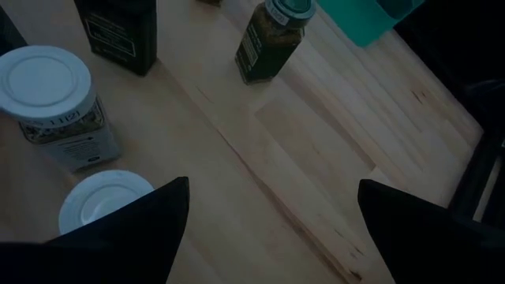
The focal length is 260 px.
what's the side-to-side gap from the fingers to the lid @ (48, 95)
Reply in plain English.
The horizontal offset in the image from the tool tip to the lid @ (48, 95) is 11.8 centimeters left.
You're trying to reach the small black box @ (118, 20). Move left or right? Reply in plain English.
Measured against the claw, the small black box @ (118, 20) lies left.
Q: Based on the wrist camera image, which vertical direction must the end effector shift to point directly at the lid @ (48, 95)? Reply in plain English.
For the jaws to point directly at the lid @ (48, 95), the camera frame direction is up.
